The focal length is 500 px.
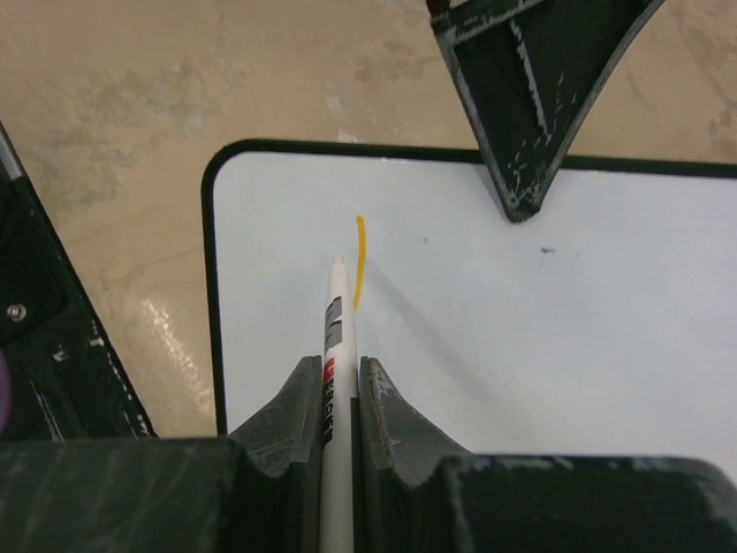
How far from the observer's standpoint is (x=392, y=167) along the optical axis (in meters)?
0.197

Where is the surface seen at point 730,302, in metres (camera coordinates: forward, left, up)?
(0.205, -0.146, -0.010)

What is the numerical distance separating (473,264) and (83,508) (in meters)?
0.190

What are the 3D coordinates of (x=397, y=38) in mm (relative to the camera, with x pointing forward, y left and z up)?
(439, -25, 208)

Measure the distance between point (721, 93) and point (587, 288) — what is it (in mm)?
319

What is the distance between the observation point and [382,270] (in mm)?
211

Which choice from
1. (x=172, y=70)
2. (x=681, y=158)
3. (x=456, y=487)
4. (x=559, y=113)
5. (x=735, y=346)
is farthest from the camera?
(x=172, y=70)

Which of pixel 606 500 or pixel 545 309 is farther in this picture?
pixel 545 309

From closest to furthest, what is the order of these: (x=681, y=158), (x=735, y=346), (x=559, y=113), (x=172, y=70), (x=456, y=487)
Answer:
(x=456, y=487) → (x=559, y=113) → (x=735, y=346) → (x=681, y=158) → (x=172, y=70)

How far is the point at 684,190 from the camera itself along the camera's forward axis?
0.634 ft

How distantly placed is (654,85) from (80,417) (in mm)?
526

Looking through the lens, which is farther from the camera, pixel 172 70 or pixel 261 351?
pixel 172 70

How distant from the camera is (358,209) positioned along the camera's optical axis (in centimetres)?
20.3

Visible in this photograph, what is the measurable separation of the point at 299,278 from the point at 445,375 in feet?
0.256

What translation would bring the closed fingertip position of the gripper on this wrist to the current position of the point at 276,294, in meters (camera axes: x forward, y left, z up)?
(0.069, 0.032, 0.020)

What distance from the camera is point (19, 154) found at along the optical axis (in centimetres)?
43.0

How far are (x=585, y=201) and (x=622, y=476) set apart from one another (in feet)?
0.608

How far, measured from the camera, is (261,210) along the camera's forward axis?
0.205 metres

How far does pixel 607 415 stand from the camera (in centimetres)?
22.6

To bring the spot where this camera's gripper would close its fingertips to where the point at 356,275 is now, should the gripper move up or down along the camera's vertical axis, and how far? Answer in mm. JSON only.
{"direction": "up", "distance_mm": 28}

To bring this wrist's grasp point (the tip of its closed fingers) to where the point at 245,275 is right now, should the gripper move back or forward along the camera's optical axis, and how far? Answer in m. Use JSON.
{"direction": "forward", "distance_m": 0.067}

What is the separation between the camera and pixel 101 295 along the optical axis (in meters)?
0.395

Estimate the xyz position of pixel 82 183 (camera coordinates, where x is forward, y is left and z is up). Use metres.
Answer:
(0.420, 0.247, 0.080)

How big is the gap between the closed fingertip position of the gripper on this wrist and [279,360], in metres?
0.088

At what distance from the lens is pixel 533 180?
0.194 m

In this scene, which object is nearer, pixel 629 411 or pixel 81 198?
pixel 629 411

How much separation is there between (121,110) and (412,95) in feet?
0.843
